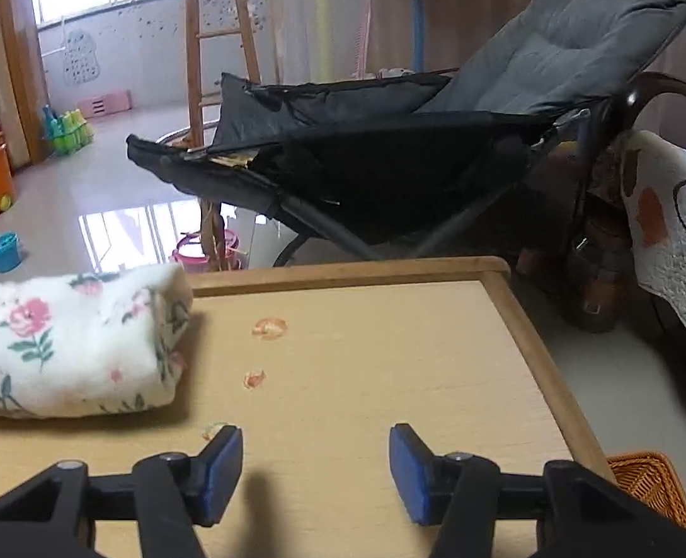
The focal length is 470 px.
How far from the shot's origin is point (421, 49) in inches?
86.60

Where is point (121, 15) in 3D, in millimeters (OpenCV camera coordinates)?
(-1857, -2341, 3261)

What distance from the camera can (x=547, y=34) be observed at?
0.74 metres

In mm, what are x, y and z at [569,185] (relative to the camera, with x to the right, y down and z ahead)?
(573, -248, 1077)

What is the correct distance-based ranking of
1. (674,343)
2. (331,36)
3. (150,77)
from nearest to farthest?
1. (674,343)
2. (331,36)
3. (150,77)

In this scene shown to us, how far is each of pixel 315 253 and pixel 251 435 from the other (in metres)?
0.98

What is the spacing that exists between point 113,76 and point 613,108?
3943 mm

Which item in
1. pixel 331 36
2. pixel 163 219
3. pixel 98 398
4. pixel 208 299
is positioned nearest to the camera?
pixel 98 398

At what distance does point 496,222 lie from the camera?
115.5cm

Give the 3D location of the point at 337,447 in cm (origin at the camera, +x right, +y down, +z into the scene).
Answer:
(-0.2, 6.9, 18.3)

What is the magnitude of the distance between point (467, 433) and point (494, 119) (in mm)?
454

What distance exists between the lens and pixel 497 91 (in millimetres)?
824

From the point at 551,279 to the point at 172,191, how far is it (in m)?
1.43

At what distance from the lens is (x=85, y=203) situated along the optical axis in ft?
5.73

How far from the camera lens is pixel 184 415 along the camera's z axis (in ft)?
0.65

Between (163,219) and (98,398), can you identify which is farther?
(163,219)

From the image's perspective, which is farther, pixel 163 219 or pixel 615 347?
pixel 163 219

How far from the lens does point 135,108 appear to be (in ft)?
11.76

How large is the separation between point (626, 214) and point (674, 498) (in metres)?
0.64

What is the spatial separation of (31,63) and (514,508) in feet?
10.64

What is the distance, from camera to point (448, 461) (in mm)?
95

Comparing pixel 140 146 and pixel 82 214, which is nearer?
pixel 140 146

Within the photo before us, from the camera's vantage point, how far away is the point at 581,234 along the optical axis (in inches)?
37.93
